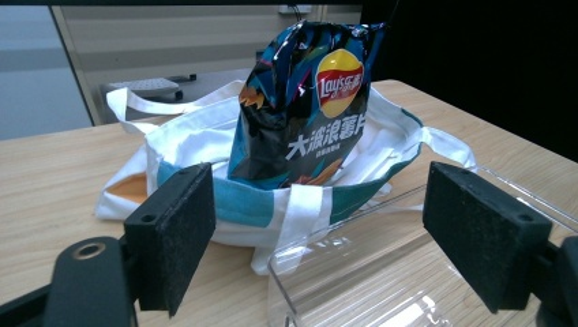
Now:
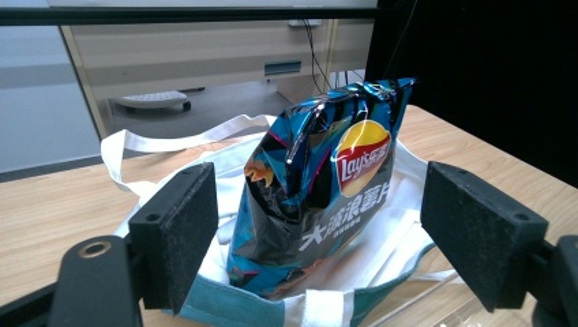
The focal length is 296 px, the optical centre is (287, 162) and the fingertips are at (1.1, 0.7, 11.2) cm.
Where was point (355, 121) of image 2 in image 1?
[331, 50]
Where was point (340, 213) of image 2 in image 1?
[321, 131]
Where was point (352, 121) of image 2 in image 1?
[329, 49]
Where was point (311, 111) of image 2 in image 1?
[292, 28]
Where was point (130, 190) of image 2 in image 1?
[136, 128]
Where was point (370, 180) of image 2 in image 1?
[346, 107]
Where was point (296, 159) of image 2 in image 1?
[281, 70]
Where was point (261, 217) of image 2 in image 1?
[253, 134]
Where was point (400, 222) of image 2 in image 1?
[376, 157]
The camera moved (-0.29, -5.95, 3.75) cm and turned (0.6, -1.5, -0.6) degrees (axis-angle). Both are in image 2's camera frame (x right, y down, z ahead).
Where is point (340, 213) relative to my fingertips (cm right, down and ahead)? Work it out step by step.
Match in image 1: (321, 131)
Lens distortion: small
Corrected for the turn = (321, 131) rotated by (-0.6, 1.5, 0.6) degrees = (329, 134)
Disparity in y = 134 - 213 = -79 px
Pixels from centre = 134 - 162 = -28 px
Depth = (focal length * move down - pixels from centre * move ahead) / disparity = (296 * (-5.95) - (-28) * 3.75) / (-79) = (-1761.2 - (-105)) / (-79) = -1656.2 / (-79) = 21.0 cm
Right of the camera = (x - centre x) * depth / focal length = (340 - 287) * 21.0 / 296 = 3.8 cm
Down from the camera = (y - centre y) * depth / focal length = (213 - 162) * 21.0 / 296 = 3.6 cm
From the fingertips = (right, down, depth) - fingertips = (3.8, 3.6, 21.0) - (1.1, 0.7, 11.2) = (2.7, 2.9, 9.8) cm
Between the fingers? no
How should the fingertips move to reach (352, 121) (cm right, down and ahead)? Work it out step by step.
Match in image 1: (329, 49)
Lens distortion: small
Corrected for the turn = (329, 49) rotated by (-0.6, 1.5, 0.6) degrees = (338, 53)
Disparity in y = 53 - 121 = -68 px
Pixels from centre = 53 - 162 = -109 px
Depth = (focal length * move down - pixels from centre * move ahead) / disparity = (296 * (-5.95) - (-109) * 3.75) / (-68) = (-1761.2 - (-408.75)) / (-68) = -1352.45 / (-68) = 19.9 cm
Right of the camera = (x - centre x) * depth / focal length = (352 - 287) * 19.9 / 296 = 4.4 cm
Down from the camera = (y - centre y) * depth / focal length = (121 - 162) * 19.9 / 296 = -2.8 cm
From the fingertips = (right, down, depth) - fingertips = (4.4, -2.8, 19.9) - (1.1, 0.7, 11.2) = (3.3, -3.5, 8.7) cm
Between the fingers? no
